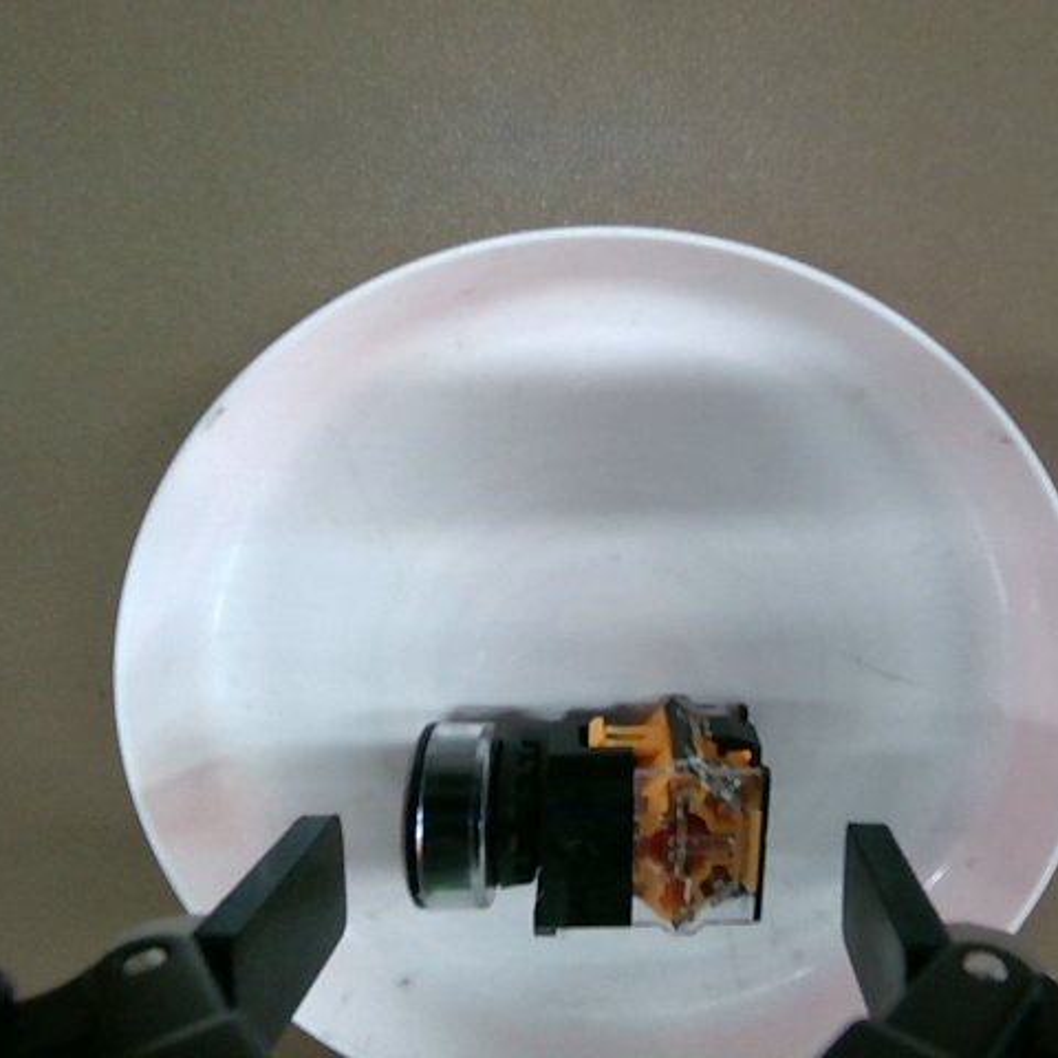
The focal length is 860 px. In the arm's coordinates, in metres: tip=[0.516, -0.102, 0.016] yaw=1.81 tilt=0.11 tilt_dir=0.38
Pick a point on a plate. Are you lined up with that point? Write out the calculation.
Plate: pixel (571, 468)
Going straight down, the gripper lands at: (601, 843)
Error right in the picture ≈ -0.006 m
Error up in the picture ≈ 0.069 m
Picture right, in the arm's axes = (cos(yaw), sin(yaw)) = (cos(1.81), sin(1.81)) = (-0.237, 0.972)
Picture up, in the arm's axes = (-sin(yaw), cos(yaw)) = (-0.972, -0.237)
Move = error right × picture right + error up × picture up = -0.006 × (-0.237, 0.972) + 0.069 × (-0.972, -0.237) = (-0.066, -0.022) m
Target = tip + move = (0.516, -0.102) + (-0.066, -0.022) = (0.450, -0.124) m
Distance to move = √((-0.066)² + (-0.022)²) = 0.070 m
Lined up (within 0.02 m)? 0.070 ≥ 0.02, so no
